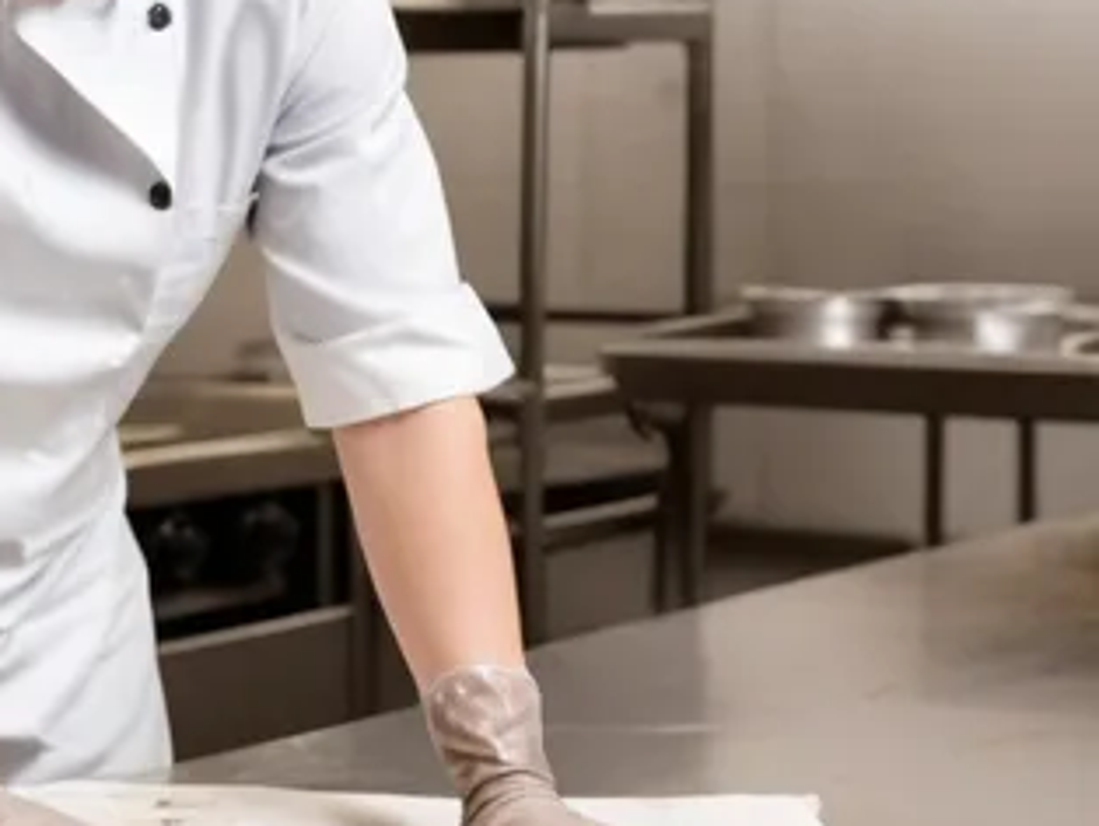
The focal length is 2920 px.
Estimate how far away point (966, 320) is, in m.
2.987
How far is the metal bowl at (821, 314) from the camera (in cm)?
303.1
